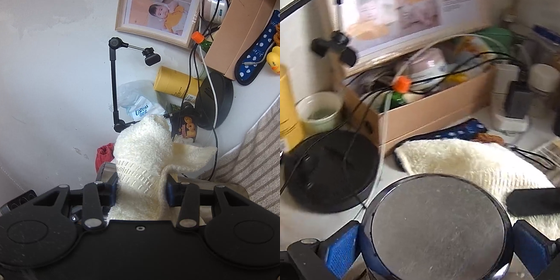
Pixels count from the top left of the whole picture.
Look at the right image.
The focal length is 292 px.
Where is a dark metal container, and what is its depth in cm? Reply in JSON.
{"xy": [439, 232], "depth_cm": 12.8}
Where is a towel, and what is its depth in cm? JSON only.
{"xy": [480, 161], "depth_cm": 20.4}
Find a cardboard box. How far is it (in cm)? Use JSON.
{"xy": [433, 106], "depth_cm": 49.9}
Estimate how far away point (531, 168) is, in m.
0.206
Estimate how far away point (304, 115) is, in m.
0.515
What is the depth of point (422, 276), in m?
0.111
